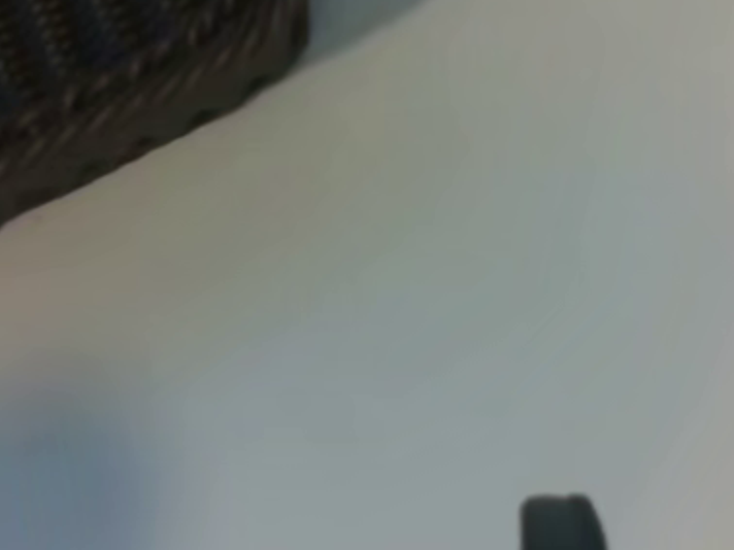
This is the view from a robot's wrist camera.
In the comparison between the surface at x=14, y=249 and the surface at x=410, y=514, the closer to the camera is the surface at x=410, y=514.
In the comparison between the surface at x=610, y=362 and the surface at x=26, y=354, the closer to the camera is the surface at x=610, y=362.
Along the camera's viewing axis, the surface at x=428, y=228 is 13.7 inches out.
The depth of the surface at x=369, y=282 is 13.8 inches.
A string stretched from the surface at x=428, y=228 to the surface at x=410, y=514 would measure 3.8 inches.
